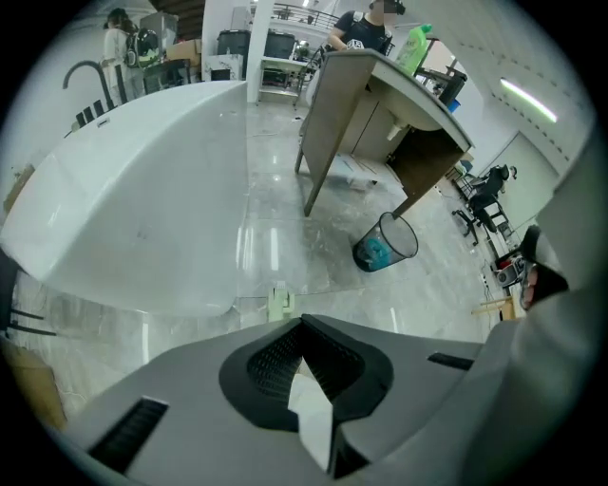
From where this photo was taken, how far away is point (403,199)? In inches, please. Approximately 48.6 inches.
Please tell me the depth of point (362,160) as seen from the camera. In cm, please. Close to 90.3 centimetres.
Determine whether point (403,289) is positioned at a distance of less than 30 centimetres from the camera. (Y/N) N
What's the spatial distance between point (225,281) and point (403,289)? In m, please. I get 0.932 metres.
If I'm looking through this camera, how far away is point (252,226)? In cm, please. Close to 69.9 centimetres.
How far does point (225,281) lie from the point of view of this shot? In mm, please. That's 433 millimetres.
